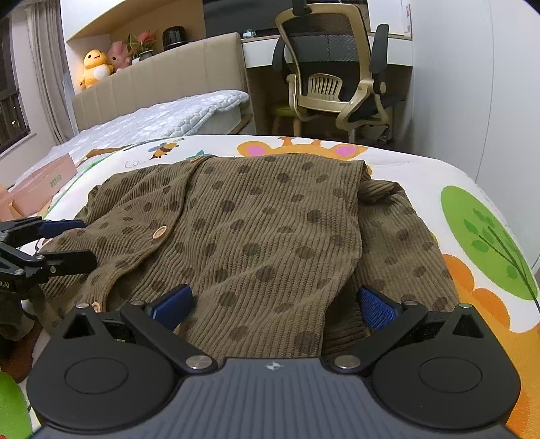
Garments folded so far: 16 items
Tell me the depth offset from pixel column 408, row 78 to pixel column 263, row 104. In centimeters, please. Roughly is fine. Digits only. 34
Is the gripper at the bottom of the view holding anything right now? No, nothing is held between its fingers
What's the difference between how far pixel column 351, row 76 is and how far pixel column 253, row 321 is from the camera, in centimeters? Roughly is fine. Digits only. 81
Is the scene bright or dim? Bright and evenly lit
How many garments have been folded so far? 16 items
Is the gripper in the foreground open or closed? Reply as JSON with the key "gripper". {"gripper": "open"}
